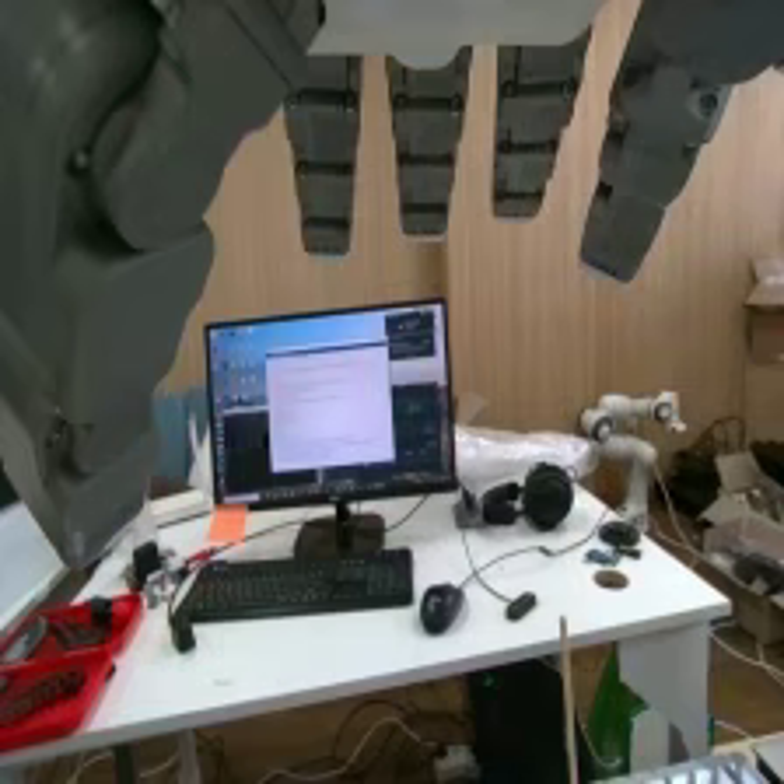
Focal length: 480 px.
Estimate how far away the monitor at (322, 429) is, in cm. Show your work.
Actual span ~ 53.4 cm
Opposite edges: (211, 436), (452, 421)
Apparent span = sqrt((452 - 211)**2 + (436 - 421)**2) = 241 px
Depth = focal length * actual span / apparent span = 480 * 53.4 / 241 = 106.4 cm
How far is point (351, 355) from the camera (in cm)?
105.7
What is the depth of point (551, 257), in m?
2.636
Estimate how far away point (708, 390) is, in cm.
288.5
